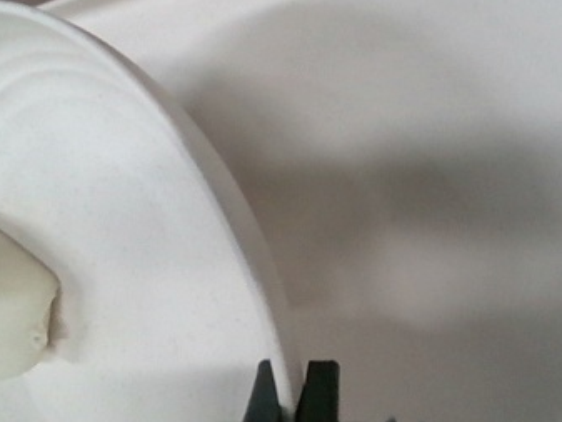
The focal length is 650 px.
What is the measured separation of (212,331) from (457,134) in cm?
9.3

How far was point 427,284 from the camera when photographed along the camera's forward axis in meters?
0.20

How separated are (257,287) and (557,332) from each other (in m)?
0.09

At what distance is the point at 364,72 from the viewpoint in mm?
203

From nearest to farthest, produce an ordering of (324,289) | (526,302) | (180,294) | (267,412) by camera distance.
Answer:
(267,412)
(526,302)
(180,294)
(324,289)

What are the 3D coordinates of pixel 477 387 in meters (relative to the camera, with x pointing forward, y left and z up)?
(0.196, -0.060, -0.054)

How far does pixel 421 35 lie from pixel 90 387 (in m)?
0.16

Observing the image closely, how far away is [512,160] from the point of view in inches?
7.03

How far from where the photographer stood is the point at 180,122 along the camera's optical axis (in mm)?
159

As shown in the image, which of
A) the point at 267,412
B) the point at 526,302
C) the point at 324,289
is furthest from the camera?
the point at 324,289

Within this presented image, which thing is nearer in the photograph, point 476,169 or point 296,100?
point 476,169

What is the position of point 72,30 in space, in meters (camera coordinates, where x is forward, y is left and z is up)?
(0.164, 0.052, 0.046)

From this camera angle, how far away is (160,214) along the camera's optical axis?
20.1cm

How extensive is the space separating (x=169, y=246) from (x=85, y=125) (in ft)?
0.15

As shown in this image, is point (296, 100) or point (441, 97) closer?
point (441, 97)

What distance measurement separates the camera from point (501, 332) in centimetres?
18.8

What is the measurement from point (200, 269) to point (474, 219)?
8.2cm

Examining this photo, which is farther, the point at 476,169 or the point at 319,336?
the point at 319,336

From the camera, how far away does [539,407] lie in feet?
0.61

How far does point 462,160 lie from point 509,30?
4.0 centimetres

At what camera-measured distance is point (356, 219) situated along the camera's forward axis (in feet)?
0.70

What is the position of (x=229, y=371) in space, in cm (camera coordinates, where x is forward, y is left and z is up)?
(19.3, 1.5, -4.6)

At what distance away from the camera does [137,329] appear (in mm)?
217
